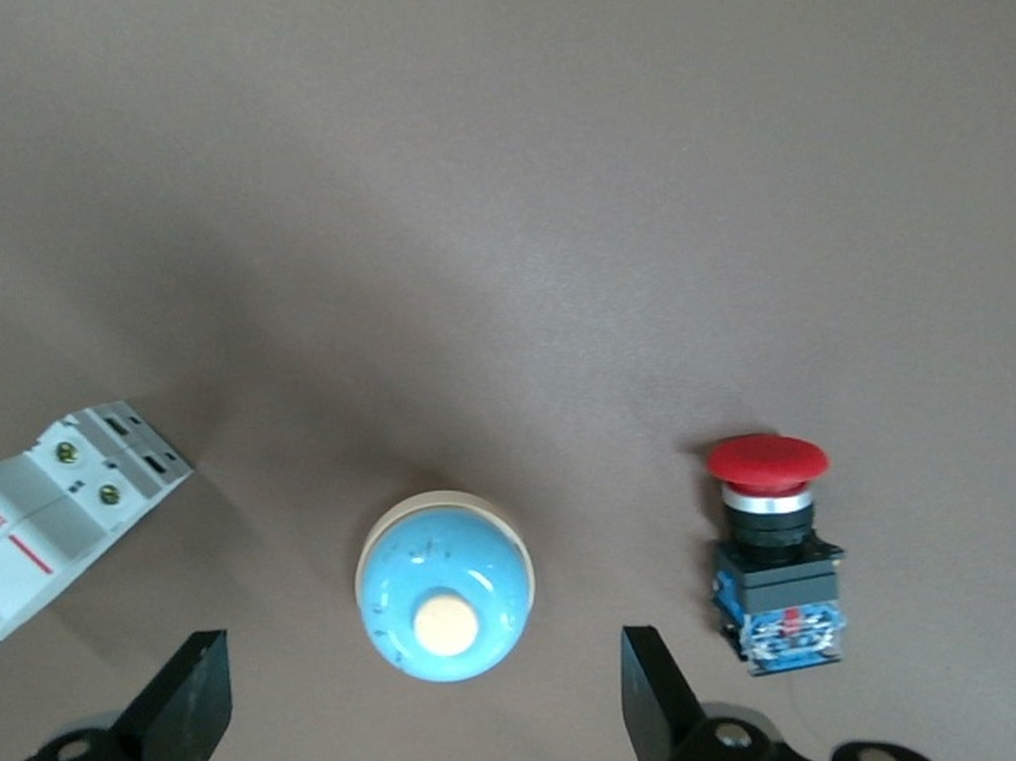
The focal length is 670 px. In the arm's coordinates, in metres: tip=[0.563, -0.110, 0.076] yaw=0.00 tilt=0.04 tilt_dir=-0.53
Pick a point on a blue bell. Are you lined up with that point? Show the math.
Blue bell: at (445, 584)
Where the gripper would land: (428, 563)
Gap right in the picture ≈ 0.005 m
Gap up in the picture ≈ -0.007 m
Picture right, in the arm's axes = (cos(yaw), sin(yaw)) = (cos(0.00), sin(0.00)) = (1.000, 0.000)
Picture up, in the arm's axes = (-sin(yaw), cos(yaw)) = (0.000, 1.000)
Move = gap right × picture right + gap up × picture up = 0.005 × (1.000, 0.000) + (-0.007) × (0.000, 1.000) = (0.005, -0.007) m
New position = tip + move = (0.563, -0.110) + (0.005, -0.007) = (0.568, -0.117) m
Distance to move = √(0.005² + (-0.007)²) = 0.009 m
Lined up (within 0.02 m)? 0.009 < 0.02, so yes
